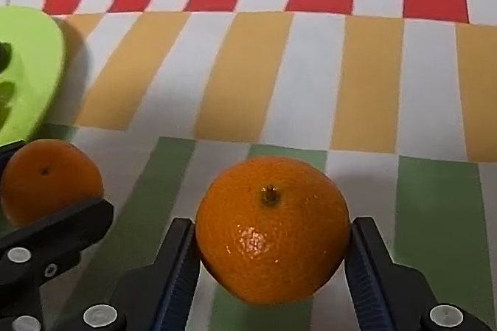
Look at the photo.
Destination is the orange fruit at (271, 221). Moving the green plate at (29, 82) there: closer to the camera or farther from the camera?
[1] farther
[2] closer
2
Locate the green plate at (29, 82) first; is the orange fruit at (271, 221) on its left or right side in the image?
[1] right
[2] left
1
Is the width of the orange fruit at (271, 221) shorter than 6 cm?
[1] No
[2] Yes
2
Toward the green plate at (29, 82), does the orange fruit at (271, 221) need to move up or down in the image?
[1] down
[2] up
2
